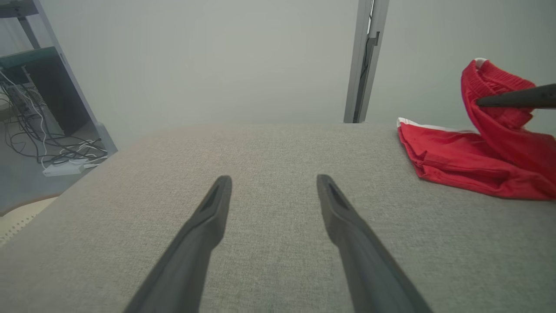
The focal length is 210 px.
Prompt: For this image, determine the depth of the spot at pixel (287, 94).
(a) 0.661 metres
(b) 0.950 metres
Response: (a) 0.661 metres

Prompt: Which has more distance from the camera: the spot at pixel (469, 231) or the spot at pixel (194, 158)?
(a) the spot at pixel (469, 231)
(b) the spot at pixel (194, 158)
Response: (b) the spot at pixel (194, 158)

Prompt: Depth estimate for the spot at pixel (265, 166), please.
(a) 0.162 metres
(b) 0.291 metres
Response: (b) 0.291 metres

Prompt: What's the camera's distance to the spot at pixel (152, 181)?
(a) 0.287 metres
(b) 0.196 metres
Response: (a) 0.287 metres

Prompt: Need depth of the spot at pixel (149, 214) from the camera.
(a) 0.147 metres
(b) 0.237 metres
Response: (b) 0.237 metres

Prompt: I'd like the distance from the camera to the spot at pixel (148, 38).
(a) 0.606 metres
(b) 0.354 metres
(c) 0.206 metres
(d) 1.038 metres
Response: (a) 0.606 metres

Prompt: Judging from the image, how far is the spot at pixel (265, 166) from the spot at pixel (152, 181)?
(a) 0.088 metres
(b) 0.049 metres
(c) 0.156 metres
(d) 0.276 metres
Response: (c) 0.156 metres

